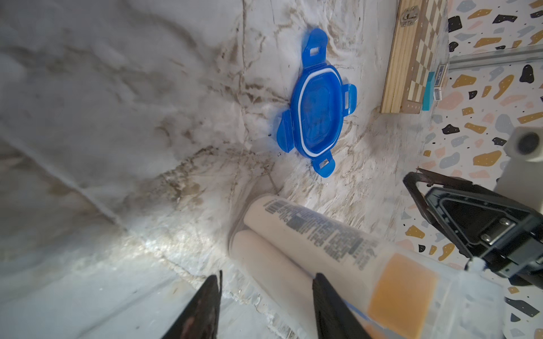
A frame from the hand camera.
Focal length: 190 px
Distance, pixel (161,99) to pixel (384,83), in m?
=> 0.325
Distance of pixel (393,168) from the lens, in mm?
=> 445
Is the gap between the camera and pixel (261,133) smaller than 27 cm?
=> yes
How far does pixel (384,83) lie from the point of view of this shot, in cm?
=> 29.9
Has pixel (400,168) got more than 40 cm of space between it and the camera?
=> yes
